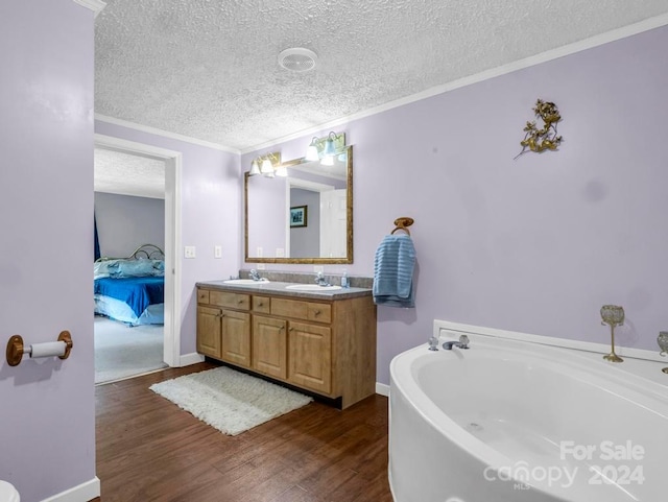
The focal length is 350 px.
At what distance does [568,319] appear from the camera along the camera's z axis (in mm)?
1911

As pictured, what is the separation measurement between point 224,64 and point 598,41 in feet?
6.66

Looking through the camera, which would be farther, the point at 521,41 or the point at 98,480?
the point at 521,41

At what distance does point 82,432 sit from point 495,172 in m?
2.51

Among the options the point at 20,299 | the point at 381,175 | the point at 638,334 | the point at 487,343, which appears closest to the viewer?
the point at 20,299

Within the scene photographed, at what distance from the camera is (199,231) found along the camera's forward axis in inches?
139

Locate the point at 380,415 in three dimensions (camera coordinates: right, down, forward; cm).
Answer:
(31, 110, 236)

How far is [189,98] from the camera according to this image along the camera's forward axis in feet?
8.49

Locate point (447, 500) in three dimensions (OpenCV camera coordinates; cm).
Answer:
(32, 71, 101)

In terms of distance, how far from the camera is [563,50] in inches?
76.1

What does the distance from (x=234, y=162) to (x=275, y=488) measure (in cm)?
315

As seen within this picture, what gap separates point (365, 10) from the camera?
5.38ft

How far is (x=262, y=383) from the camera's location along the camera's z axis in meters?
2.87

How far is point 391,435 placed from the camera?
1509mm

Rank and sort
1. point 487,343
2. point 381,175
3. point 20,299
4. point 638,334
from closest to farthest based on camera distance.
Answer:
point 20,299
point 638,334
point 487,343
point 381,175

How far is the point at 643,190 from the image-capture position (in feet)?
5.61

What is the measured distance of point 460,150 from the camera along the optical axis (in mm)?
2314

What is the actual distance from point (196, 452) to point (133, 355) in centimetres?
226

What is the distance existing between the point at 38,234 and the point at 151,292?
4159 mm

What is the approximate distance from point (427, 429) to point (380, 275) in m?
1.41

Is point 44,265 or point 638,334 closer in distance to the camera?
point 44,265

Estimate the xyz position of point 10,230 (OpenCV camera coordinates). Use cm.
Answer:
(-123, -8, 135)

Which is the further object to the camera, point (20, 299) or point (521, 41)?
point (521, 41)
